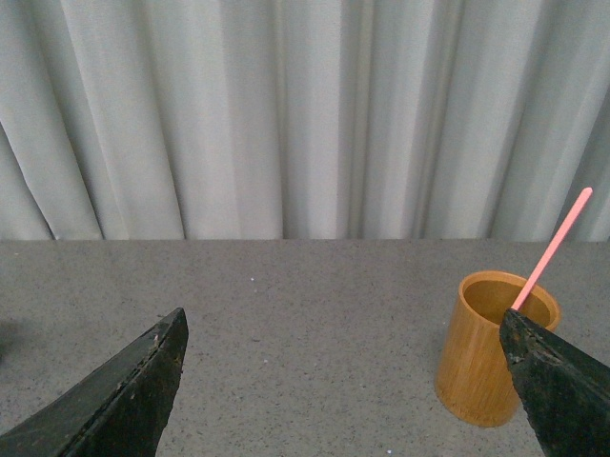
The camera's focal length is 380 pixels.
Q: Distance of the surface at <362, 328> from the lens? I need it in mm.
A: I'd estimate 473 millimetres.
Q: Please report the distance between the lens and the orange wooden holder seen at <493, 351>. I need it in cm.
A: Around 31.4 centimetres.
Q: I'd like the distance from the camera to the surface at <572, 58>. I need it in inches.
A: Close to 20.6 inches.
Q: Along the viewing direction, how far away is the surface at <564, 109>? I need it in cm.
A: Somewhere near 55.3 centimetres.
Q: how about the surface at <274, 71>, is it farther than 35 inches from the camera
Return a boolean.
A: False
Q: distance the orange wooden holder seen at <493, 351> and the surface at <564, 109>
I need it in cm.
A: I get 43.2 centimetres.
